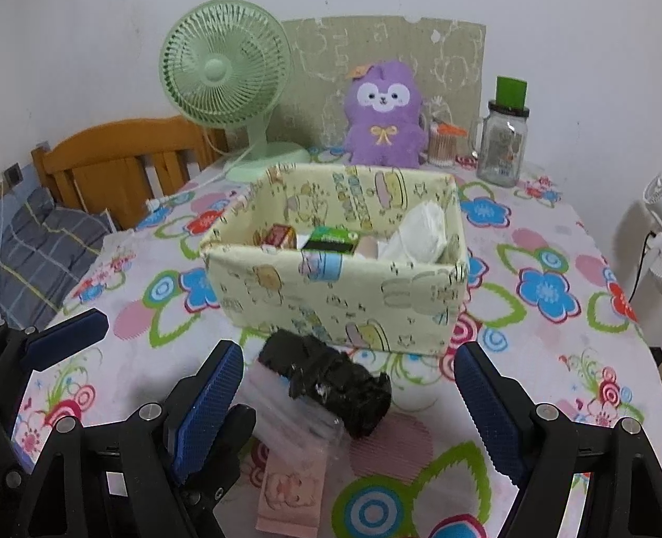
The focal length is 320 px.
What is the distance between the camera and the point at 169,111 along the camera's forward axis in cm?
66.4

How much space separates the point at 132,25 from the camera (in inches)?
20.40

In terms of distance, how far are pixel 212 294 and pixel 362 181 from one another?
198 mm

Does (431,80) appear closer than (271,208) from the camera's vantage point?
No

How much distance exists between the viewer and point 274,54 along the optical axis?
38.5cm

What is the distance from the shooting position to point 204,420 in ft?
0.25

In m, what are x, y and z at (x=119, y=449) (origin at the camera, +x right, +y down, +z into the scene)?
(-0.055, 0.046, 0.060)

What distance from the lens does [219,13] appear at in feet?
1.09

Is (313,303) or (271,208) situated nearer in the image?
(313,303)

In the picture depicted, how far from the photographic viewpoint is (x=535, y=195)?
457mm

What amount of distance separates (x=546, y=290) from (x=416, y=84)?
455mm

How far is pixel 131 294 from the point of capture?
33.9 centimetres

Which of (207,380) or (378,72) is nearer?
(207,380)

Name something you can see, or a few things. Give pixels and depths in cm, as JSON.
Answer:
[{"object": "yellow fabric box", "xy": [340, 300], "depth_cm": 22.5}, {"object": "flowered tablecloth", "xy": [550, 373], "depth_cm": 22.0}, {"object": "pink packet", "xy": [293, 494], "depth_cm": 16.8}]

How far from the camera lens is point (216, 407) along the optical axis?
87 millimetres

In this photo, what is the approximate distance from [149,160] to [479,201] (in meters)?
0.83

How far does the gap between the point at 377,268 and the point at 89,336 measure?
6.98 inches

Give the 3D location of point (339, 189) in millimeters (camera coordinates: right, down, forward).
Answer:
(9, -83, 331)
